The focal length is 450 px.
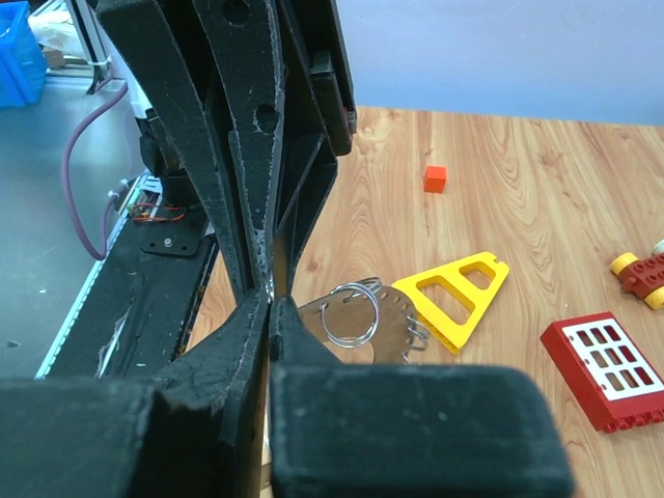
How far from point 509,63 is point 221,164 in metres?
0.711

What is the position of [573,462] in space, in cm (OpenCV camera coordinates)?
(20.6, 18.3, 40.2)

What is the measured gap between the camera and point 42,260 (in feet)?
1.652

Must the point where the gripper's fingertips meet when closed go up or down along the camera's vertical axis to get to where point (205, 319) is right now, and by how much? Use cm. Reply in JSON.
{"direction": "down", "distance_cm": 5.8}

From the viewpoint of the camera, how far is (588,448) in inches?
16.19

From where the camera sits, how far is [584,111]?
2.566ft

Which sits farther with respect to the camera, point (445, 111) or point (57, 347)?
point (445, 111)

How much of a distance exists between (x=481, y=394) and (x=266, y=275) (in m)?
0.128

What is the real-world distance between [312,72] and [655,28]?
744mm

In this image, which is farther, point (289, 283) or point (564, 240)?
point (564, 240)

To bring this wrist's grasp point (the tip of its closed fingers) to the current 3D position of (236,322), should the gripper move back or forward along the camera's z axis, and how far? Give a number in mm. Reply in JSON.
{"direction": "back", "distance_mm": 38}

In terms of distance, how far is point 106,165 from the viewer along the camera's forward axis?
0.619 m

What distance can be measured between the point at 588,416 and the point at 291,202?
394 mm

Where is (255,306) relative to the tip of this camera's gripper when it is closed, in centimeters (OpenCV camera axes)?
(-0.1, -0.1, -2.3)

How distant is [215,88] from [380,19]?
2.078 ft

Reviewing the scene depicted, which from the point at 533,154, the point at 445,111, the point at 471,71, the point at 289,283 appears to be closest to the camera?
the point at 289,283

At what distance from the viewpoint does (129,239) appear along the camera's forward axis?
1.746 feet

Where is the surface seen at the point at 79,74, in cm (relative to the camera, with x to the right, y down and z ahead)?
(-47.1, -32.7, 78.2)

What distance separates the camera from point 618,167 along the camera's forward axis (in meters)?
0.667

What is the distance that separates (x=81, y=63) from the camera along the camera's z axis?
804mm

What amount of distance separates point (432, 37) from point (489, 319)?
454 millimetres

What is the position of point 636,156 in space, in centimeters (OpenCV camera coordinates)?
(44.1, -13.5, 68.8)

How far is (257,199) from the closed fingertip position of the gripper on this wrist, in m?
0.034

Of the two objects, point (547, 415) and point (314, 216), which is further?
point (314, 216)

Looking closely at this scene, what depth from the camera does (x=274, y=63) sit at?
12.7 centimetres

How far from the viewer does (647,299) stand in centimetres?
50.6

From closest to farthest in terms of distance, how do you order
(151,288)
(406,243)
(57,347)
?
(57,347)
(151,288)
(406,243)
